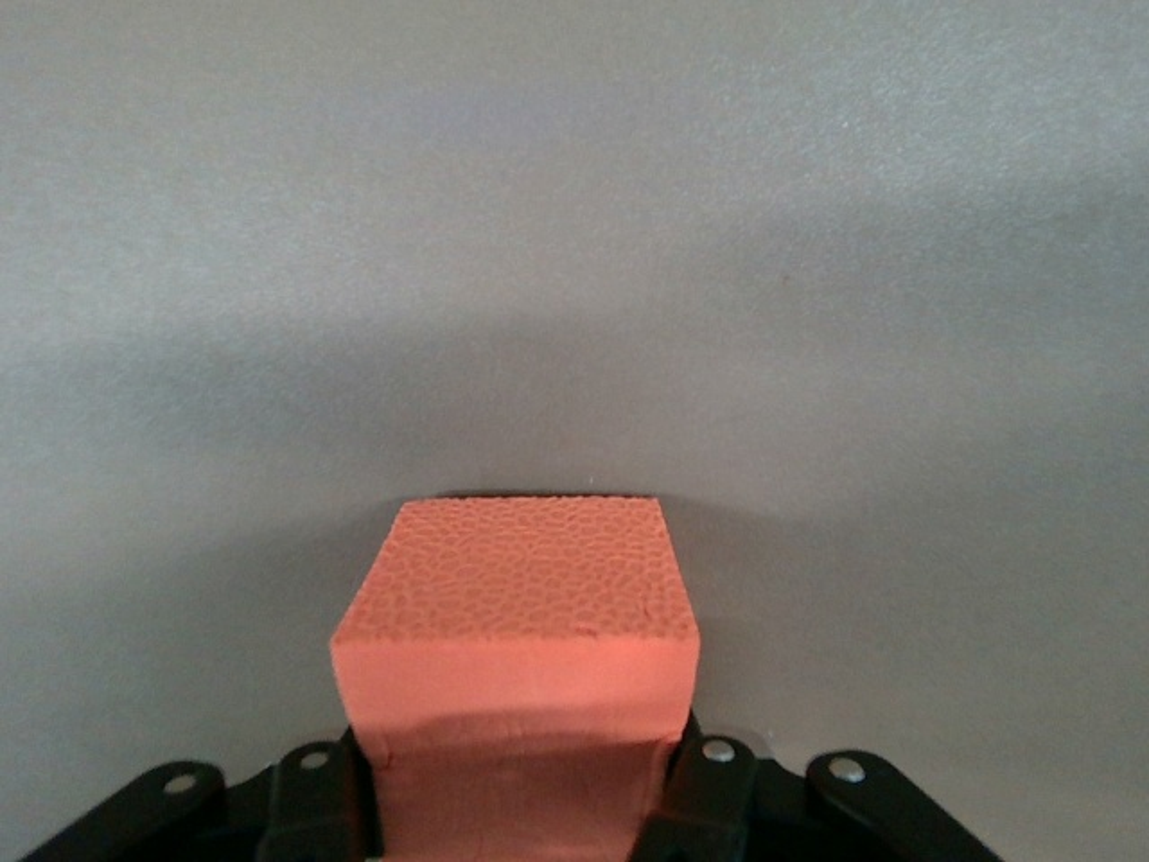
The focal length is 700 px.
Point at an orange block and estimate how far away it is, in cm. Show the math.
Location: (516, 638)
Endpoints: (338, 679), (693, 679)
Apparent size = 693 - 338 = 355 px
True size ≈ 5.8 cm
Depth = focal length * true size / apparent size = 700 * 5.8 / 355 = 11.4 cm
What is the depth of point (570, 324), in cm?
15.6
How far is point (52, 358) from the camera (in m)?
0.163
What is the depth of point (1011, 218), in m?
0.145
